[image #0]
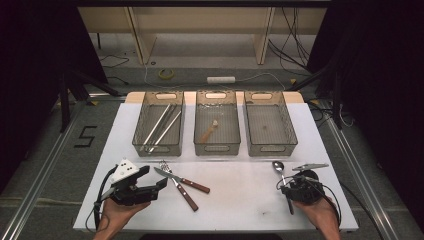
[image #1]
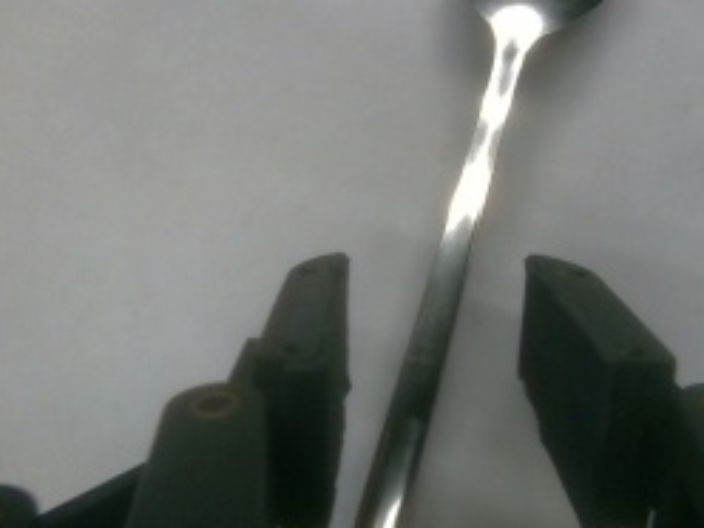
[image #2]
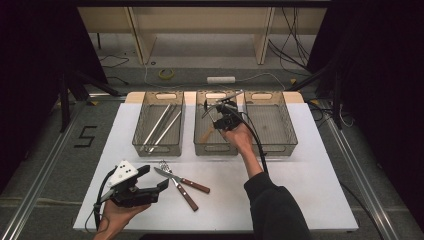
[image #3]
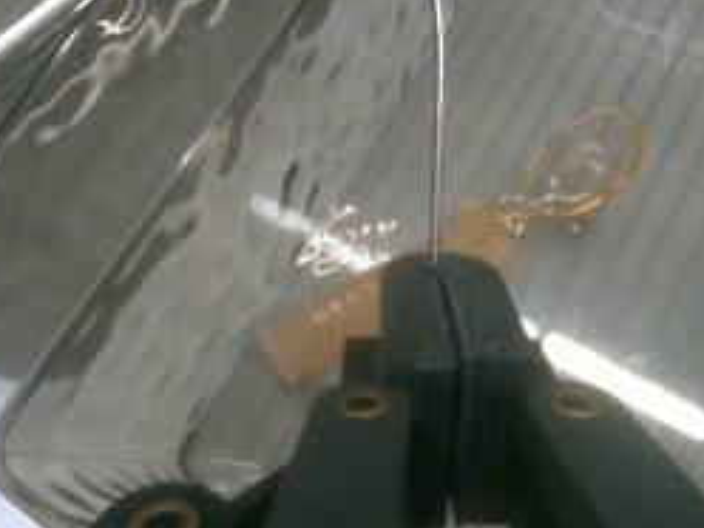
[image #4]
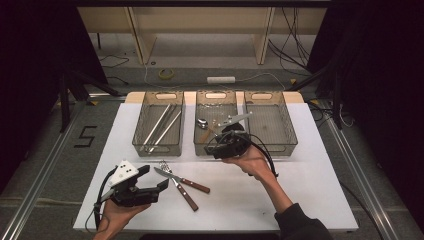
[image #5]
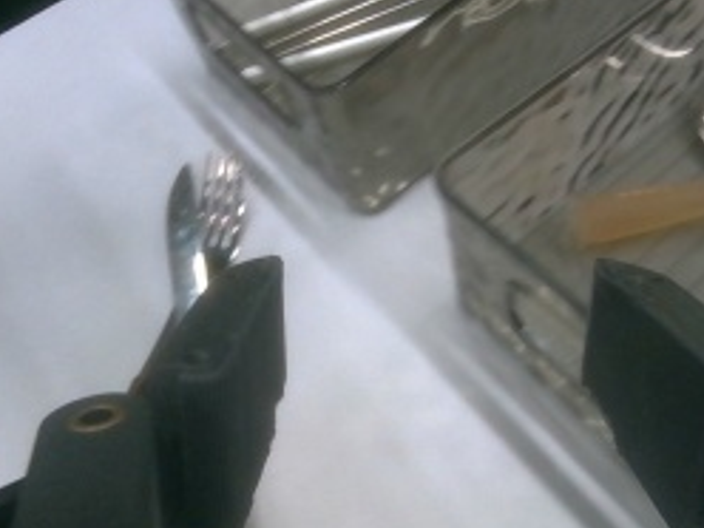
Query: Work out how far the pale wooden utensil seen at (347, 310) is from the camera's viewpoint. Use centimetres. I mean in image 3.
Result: 18.3 centimetres
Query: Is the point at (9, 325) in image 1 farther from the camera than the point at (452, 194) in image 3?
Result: No
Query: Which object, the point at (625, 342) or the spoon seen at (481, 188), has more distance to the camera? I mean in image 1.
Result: The spoon seen at (481, 188)
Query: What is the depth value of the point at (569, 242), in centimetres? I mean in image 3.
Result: 19.1 centimetres
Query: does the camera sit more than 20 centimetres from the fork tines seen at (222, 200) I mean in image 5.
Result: Yes
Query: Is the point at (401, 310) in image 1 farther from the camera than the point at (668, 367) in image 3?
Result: No
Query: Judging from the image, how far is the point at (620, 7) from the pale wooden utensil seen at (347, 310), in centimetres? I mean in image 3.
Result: 14.6 centimetres
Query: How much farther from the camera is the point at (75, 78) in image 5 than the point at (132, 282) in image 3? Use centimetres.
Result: 21.4 centimetres
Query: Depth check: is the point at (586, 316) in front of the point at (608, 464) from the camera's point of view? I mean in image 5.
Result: Yes
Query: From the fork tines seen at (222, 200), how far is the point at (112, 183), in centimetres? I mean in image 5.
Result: 6.4 centimetres
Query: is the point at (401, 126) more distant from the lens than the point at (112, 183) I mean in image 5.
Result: No
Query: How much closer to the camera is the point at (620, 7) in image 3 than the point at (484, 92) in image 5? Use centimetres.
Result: 4.1 centimetres
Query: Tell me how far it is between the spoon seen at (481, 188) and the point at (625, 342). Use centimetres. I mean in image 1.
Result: 6.2 centimetres
